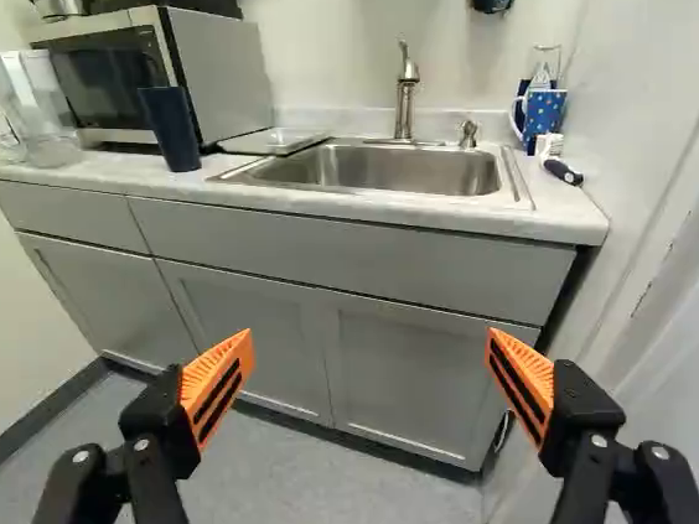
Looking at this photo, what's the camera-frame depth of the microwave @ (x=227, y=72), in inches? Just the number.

33.8

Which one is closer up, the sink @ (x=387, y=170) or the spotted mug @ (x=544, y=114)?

spotted mug

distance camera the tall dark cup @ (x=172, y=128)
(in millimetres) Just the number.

648

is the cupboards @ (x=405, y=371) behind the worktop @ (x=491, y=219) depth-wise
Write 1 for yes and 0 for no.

1

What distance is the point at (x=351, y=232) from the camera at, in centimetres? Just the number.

53.5

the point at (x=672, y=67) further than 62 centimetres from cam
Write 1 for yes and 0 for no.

0

